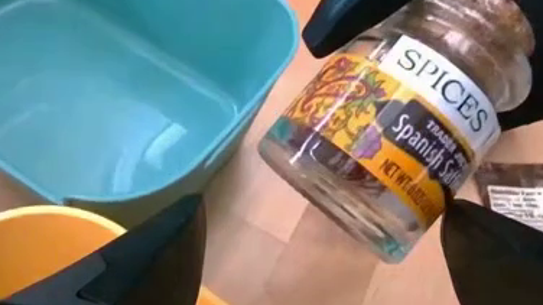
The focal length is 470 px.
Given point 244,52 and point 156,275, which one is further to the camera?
point 244,52

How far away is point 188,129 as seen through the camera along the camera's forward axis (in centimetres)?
27.7

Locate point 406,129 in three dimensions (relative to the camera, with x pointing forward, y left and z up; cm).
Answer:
(9.0, -2.6, 0.4)

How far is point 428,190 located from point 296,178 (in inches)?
1.02

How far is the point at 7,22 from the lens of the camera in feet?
0.948

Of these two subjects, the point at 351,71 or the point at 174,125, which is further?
the point at 174,125

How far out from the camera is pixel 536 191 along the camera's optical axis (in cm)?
30.8

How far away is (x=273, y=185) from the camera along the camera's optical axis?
10.80 inches

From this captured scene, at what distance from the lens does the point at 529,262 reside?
0.074 metres

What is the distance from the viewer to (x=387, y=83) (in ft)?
0.303

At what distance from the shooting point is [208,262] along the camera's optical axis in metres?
0.242

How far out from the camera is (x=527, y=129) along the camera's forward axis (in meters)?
0.345

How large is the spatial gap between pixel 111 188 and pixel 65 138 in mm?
41

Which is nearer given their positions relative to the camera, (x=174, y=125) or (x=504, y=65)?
(x=504, y=65)

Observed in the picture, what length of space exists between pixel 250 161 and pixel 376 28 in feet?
0.602

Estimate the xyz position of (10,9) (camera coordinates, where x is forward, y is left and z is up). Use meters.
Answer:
(0.294, 0.167, 0.092)

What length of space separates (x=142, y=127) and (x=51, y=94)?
57 mm

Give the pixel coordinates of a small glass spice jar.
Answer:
[396,139]
